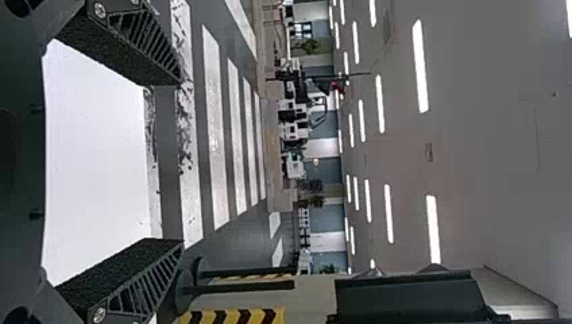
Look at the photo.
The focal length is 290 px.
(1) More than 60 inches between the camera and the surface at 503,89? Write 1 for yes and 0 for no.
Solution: 1
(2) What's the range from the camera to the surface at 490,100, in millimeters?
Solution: ~2590 millimeters
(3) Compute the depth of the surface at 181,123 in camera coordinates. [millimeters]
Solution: ~2530 millimeters
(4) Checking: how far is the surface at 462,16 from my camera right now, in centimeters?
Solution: ~295.6 centimeters
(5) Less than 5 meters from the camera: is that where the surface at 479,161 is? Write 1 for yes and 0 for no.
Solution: 1
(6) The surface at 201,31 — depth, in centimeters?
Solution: ~317.5 centimeters
